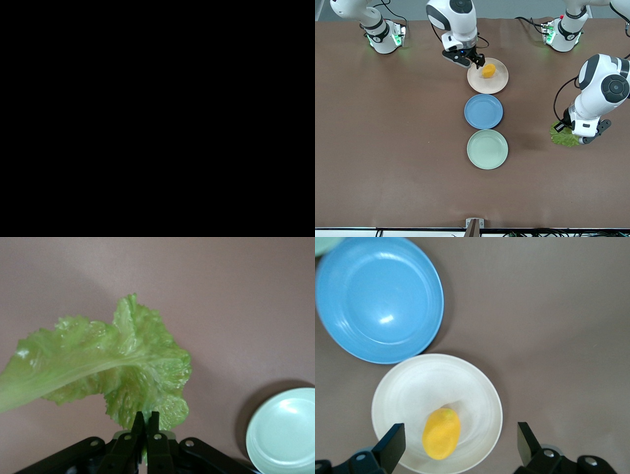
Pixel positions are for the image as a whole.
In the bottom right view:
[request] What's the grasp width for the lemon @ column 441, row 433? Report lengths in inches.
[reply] To grasp the lemon @ column 441, row 433, the gripper must open about 2.3 in.
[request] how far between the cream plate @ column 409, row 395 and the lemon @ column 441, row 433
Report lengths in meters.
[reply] Taking depth into account, the cream plate @ column 409, row 395 and the lemon @ column 441, row 433 are 0.094 m apart.
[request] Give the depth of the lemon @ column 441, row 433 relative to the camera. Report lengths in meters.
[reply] The lemon @ column 441, row 433 has a depth from the camera of 0.285 m.
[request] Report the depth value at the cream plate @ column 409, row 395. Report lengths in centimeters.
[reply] The distance between the lens and the cream plate @ column 409, row 395 is 33.4 cm.
